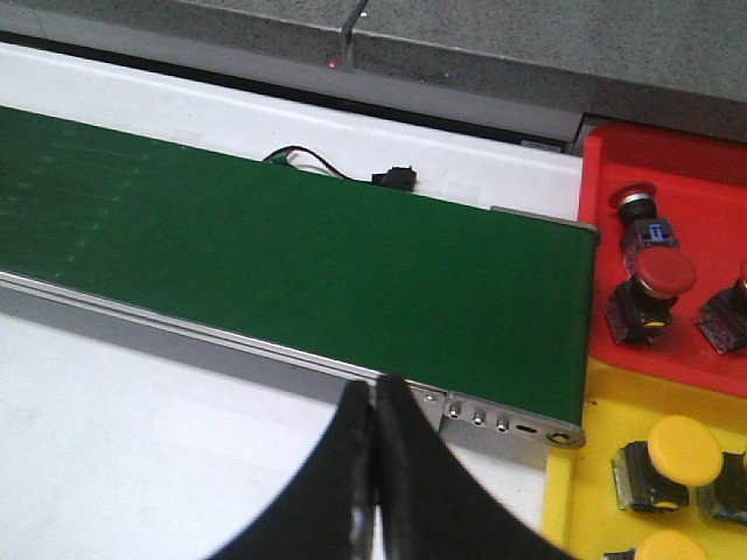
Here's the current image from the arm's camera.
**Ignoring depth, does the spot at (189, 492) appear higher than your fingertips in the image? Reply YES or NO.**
NO.

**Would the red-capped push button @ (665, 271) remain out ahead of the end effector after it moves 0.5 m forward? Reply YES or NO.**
NO

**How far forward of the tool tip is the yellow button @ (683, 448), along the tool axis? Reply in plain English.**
Looking down the gripper's axis, the fingertips are behind the yellow button @ (683, 448) by 6.3 in.

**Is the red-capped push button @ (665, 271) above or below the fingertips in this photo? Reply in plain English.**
In the photo, the red-capped push button @ (665, 271) is above the fingertips.

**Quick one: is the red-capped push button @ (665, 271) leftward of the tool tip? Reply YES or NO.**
NO

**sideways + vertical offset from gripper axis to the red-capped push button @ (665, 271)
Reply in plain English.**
Aligning the claw with the red-capped push button @ (665, 271) in gripper coordinates takes 7.4 in to the right and 2.6 in down.

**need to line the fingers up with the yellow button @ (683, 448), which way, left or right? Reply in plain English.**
With the gripper as reference, the yellow button @ (683, 448) sits to the right.

